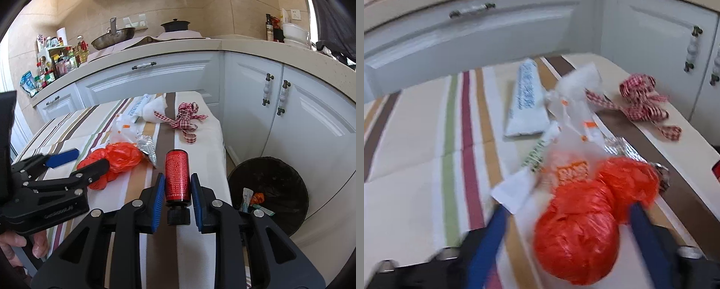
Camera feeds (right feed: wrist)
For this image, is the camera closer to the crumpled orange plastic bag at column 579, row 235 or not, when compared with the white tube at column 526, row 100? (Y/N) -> Y
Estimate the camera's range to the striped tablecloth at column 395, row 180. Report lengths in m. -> About 0.189 m
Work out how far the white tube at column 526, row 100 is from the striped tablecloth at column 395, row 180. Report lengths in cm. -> About 15.7 cm
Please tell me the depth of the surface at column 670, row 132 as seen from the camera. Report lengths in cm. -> About 20.2 cm
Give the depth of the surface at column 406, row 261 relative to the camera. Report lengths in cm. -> About 12.9 cm
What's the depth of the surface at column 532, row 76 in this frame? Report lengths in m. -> About 0.268 m
